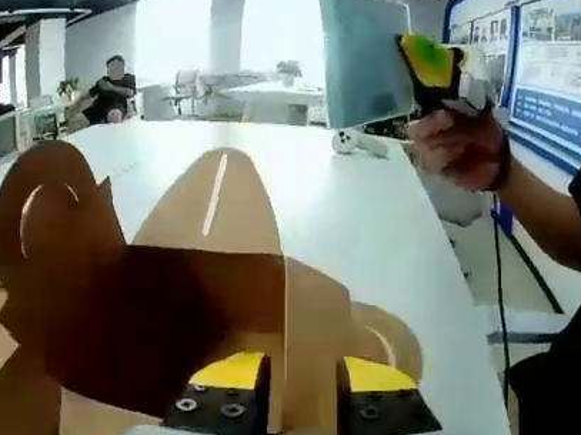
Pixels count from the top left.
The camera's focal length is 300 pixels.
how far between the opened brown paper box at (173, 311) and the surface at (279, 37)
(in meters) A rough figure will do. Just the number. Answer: 4.2
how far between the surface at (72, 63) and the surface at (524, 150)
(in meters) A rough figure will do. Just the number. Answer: 6.4
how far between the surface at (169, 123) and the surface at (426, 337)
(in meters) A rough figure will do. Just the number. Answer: 1.0
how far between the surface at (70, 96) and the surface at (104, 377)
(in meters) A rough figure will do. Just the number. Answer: 4.0
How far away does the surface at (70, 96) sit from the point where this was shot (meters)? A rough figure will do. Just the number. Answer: 2.8
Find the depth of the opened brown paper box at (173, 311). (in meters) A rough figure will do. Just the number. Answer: 0.2
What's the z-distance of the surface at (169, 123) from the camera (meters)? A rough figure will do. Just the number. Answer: 0.9
